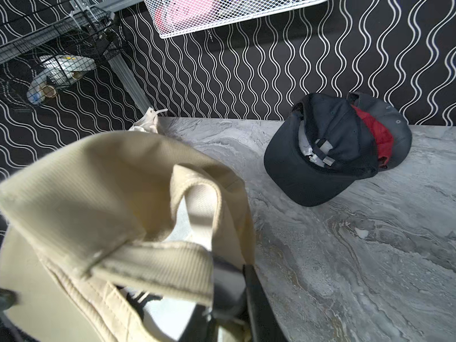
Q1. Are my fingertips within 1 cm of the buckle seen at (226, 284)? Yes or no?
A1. No.

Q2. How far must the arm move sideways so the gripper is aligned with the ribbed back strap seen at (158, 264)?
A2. 35 mm left, roughly.

